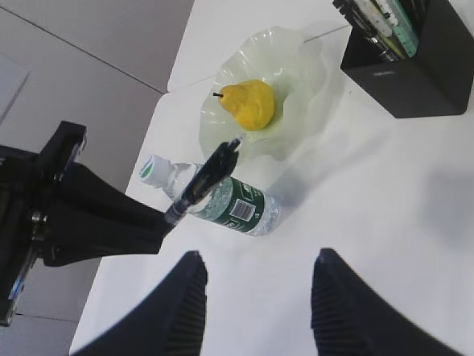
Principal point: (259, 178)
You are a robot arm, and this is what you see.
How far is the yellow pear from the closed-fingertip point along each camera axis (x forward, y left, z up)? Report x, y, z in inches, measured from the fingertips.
(16.9, 0.5, 5.3)

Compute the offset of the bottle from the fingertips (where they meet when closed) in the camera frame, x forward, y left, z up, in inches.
(13.3, 1.0, -0.3)

